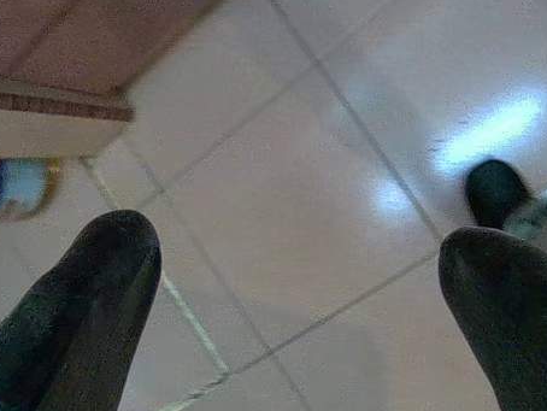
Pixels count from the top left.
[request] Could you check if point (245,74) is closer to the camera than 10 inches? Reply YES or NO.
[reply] NO.
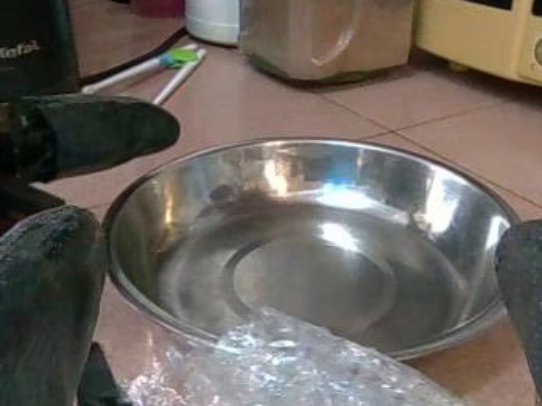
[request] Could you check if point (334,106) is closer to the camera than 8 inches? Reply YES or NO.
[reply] NO.
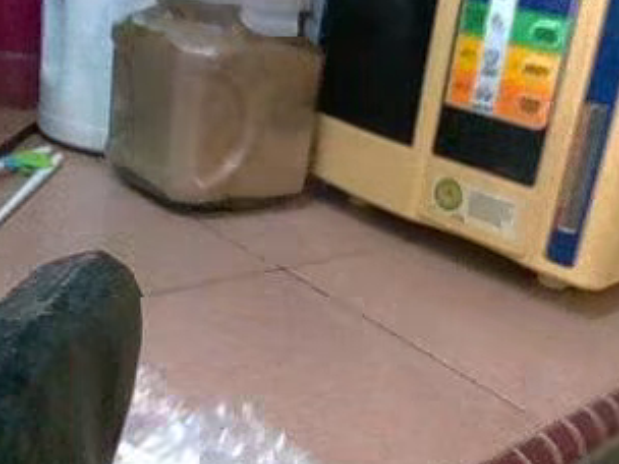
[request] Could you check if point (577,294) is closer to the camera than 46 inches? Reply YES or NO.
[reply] YES.
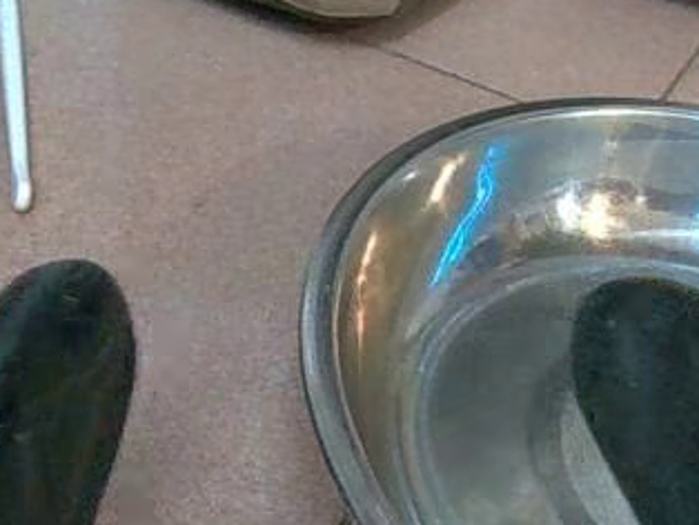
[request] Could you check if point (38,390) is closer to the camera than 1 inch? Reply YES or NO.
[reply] NO.
